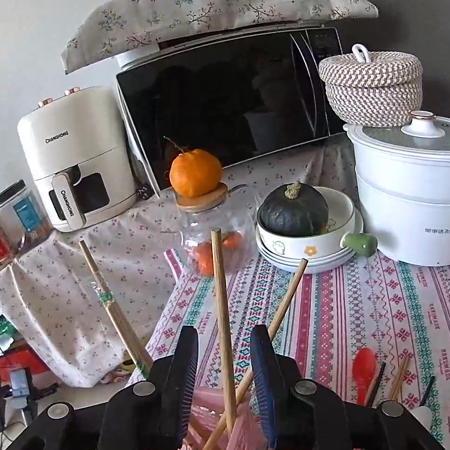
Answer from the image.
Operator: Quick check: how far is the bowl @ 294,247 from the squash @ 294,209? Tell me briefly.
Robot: Around 5.2 centimetres, point to point.
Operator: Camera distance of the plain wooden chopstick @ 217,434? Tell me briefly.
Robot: Roughly 19.1 centimetres from the viewpoint.
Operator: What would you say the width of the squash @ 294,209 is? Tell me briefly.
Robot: About 10.0 centimetres across.
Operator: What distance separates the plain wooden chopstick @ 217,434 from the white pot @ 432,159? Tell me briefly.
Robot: Best guess: 34.1 centimetres.
